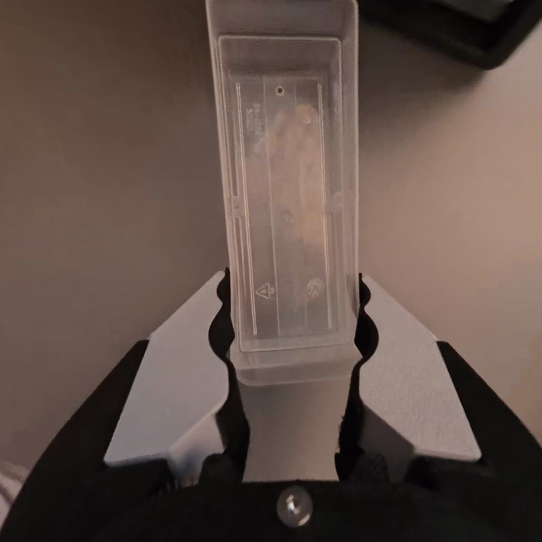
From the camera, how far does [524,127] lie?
0.616 ft

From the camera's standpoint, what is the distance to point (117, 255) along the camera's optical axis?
216mm

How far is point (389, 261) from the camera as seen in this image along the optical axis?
19.4 centimetres

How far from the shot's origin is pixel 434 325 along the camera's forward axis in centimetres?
18.8

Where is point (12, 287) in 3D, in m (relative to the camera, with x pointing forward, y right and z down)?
(0.224, -0.175, 0.014)

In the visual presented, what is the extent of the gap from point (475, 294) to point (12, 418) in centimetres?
32.9

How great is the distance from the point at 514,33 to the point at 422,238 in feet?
0.37

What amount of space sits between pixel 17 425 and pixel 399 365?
267 mm

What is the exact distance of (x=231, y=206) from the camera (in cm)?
15.8

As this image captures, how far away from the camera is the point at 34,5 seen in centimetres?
23.1

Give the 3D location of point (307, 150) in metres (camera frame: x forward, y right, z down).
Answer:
(0.159, 0.020, -0.060)

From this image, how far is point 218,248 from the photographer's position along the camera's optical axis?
0.21 m

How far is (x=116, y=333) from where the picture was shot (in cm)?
21.4

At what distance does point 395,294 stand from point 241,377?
116 mm

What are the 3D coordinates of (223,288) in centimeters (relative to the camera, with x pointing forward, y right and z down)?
(12.0, -1.8, 0.8)

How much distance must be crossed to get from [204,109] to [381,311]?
184mm

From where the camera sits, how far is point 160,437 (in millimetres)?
64
